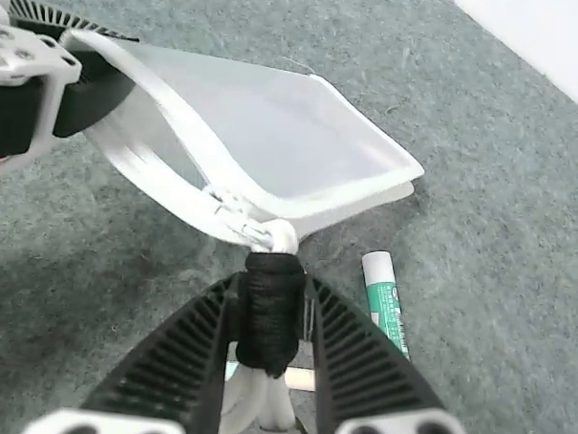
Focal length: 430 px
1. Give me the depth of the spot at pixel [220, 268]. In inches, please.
11.4 in
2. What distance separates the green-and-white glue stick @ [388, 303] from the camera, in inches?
10.9 in
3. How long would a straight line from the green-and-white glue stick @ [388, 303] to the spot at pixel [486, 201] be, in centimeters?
13.5 cm
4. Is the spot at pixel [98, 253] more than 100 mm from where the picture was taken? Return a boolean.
true
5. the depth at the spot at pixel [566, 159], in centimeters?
37.7 cm
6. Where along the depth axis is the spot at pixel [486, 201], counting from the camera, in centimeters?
34.3 cm
